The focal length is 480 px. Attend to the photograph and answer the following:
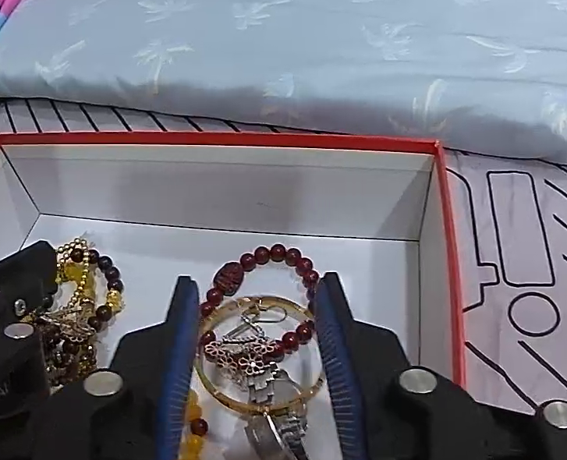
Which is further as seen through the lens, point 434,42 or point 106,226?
point 434,42

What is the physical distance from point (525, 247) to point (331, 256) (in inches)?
3.97

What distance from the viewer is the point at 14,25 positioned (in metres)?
0.37

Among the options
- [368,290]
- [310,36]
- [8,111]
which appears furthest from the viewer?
[8,111]

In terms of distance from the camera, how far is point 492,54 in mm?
277

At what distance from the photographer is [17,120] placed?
33.5 centimetres

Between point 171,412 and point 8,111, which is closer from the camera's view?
point 171,412

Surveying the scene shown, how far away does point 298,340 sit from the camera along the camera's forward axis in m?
0.20

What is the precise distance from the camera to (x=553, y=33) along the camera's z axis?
29.3cm

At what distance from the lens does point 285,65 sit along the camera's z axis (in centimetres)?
28.5

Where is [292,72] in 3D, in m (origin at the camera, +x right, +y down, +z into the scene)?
(0.006, -0.094, 0.281)

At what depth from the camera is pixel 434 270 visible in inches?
7.47

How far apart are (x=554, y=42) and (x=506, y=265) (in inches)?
7.03

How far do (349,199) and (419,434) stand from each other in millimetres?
158

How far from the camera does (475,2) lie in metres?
0.33

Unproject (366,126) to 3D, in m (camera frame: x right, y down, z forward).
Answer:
(0.047, -0.057, 0.266)

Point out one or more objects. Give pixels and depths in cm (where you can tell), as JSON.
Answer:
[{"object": "metal watch", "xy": [281, 444], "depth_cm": 16.8}, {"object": "dark red bead bracelet", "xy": [266, 264]}, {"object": "gold bangle", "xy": [258, 350]}]
